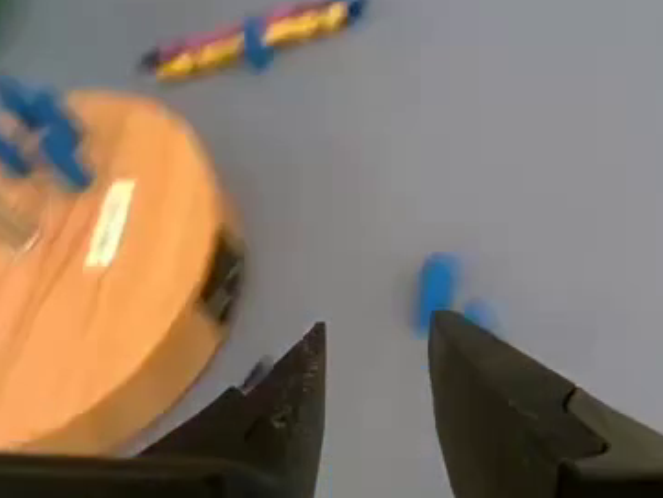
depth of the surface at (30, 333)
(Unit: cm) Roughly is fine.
18
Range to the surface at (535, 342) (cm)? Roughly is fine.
19
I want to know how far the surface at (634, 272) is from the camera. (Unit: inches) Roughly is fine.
8
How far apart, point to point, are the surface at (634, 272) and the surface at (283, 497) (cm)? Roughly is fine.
17
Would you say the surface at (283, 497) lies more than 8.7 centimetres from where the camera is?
No.
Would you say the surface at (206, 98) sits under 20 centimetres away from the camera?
No.
